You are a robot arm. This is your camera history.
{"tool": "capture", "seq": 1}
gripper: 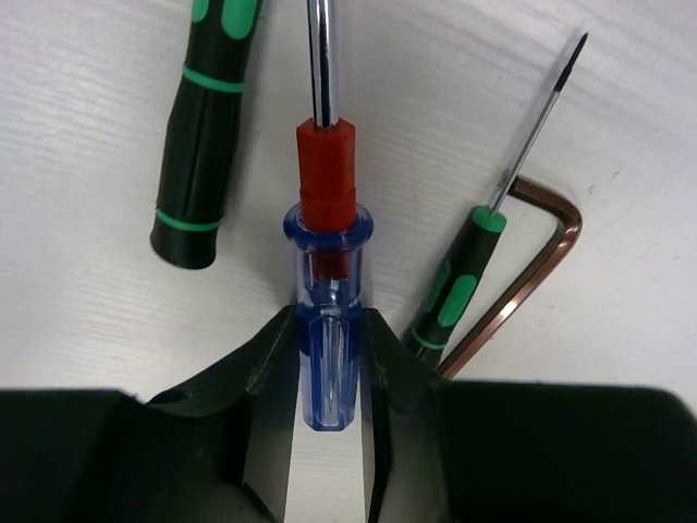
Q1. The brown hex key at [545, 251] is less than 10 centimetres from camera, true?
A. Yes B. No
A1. B

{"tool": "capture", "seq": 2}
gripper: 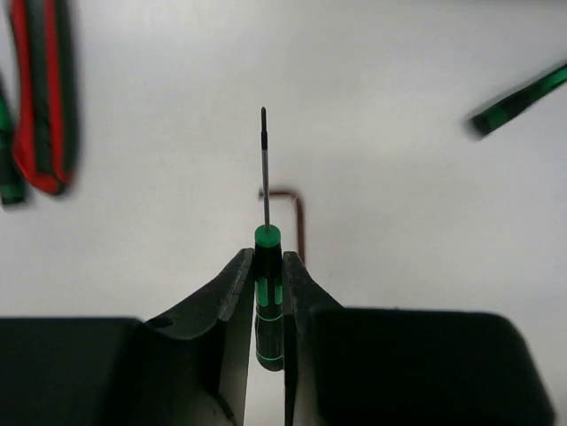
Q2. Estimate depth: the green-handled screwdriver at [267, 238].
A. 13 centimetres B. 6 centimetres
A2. A

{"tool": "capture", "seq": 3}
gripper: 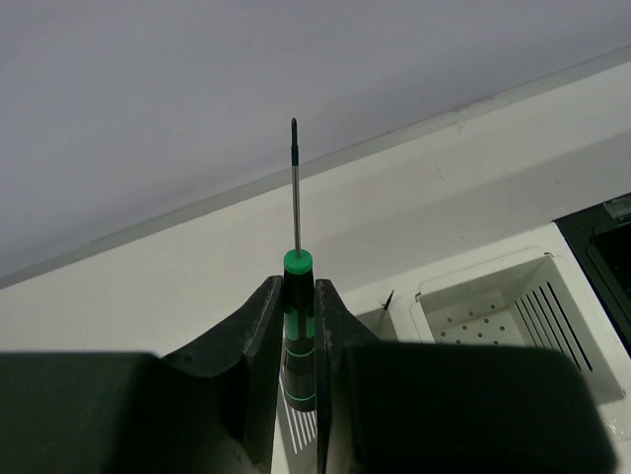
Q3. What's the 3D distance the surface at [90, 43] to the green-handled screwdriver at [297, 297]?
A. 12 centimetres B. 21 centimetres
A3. B

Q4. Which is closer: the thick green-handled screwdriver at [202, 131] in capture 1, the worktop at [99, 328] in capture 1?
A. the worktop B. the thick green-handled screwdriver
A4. B

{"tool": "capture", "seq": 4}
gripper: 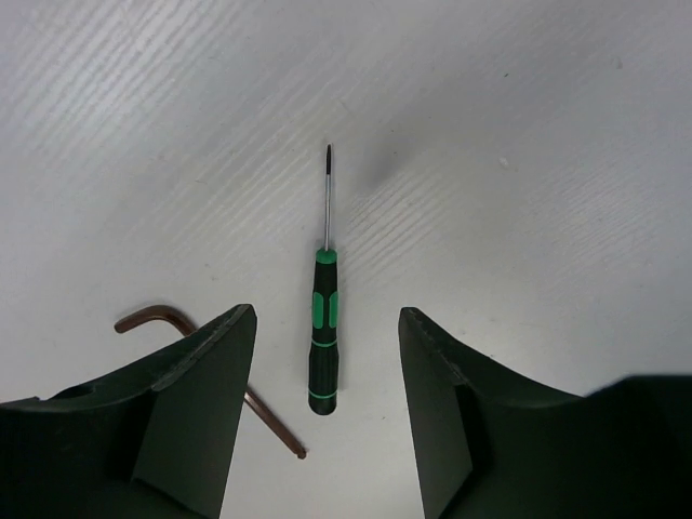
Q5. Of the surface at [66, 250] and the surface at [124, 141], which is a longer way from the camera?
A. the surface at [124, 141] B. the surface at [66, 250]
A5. B

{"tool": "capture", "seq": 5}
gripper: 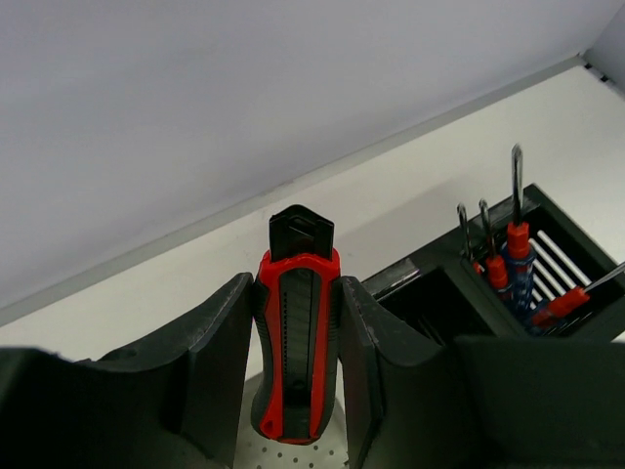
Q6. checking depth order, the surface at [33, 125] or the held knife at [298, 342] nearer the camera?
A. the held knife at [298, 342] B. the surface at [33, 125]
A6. A

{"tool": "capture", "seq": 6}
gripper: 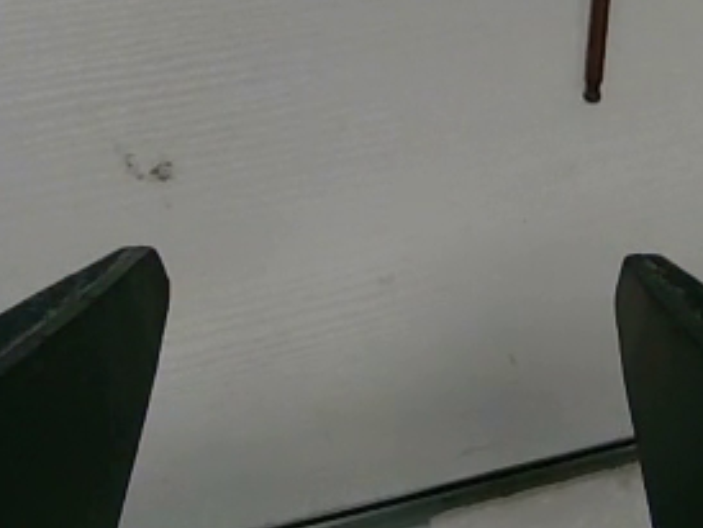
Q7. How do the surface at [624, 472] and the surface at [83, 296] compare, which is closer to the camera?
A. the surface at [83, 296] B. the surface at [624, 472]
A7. A

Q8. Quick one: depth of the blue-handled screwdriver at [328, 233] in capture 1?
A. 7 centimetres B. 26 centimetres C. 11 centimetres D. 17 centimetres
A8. C

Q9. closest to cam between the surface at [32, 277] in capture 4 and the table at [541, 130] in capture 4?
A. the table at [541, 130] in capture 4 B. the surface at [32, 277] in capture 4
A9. A

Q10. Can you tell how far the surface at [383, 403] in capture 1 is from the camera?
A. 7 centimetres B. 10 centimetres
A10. A

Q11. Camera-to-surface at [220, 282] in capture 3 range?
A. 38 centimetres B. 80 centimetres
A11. A

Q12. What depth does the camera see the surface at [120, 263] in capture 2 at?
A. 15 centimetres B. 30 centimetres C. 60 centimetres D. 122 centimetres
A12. B

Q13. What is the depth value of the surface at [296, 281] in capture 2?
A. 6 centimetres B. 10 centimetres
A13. B

